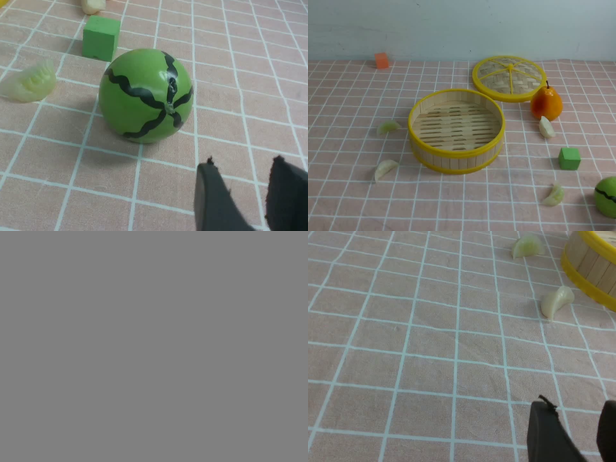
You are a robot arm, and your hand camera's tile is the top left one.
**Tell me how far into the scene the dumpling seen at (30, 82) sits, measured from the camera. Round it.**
Close to 29 cm.

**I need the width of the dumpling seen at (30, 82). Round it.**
Approximately 3 cm.

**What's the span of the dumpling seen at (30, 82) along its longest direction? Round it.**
About 5 cm.

